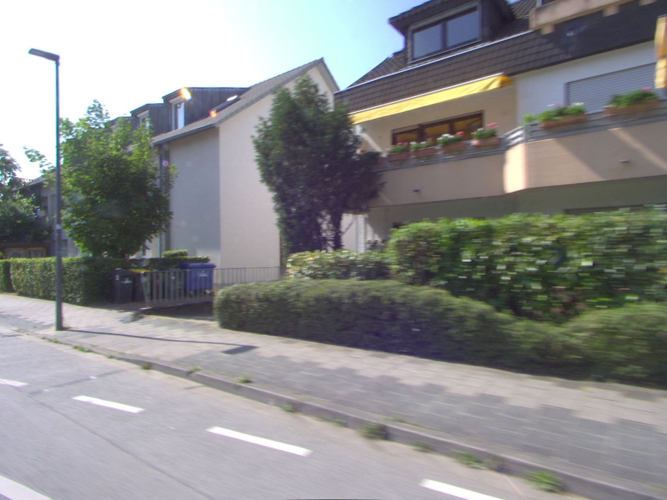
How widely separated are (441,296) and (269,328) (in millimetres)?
3561

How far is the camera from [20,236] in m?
26.7

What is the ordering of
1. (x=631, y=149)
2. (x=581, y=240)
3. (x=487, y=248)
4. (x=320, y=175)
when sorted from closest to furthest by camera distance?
(x=581, y=240)
(x=487, y=248)
(x=631, y=149)
(x=320, y=175)

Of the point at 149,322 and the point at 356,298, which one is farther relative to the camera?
the point at 149,322

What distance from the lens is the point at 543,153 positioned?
8.18 meters

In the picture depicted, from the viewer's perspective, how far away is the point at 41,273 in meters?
15.3

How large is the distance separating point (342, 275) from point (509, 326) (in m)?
3.50

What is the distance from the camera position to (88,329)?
352 inches

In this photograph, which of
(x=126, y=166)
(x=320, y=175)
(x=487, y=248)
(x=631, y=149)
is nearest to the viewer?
(x=487, y=248)

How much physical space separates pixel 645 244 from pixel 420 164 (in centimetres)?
595

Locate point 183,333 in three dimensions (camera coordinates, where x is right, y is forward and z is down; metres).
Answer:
(-2.98, 8.08, 1.60)

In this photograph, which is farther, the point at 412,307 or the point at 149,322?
the point at 149,322

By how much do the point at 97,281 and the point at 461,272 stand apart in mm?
11800

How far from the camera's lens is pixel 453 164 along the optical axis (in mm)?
9880

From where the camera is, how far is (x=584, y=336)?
4695mm

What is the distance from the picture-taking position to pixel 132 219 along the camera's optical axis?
13.9 m

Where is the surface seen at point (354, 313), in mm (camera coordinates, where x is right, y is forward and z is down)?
(329, 6487, 971)

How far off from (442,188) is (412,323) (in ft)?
16.7

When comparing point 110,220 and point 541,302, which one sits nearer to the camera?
point 541,302

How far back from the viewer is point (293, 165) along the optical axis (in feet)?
32.3

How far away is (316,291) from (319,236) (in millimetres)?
4520

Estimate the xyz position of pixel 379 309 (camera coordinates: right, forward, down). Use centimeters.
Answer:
(70, 624, 87)

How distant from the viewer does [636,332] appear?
437 centimetres
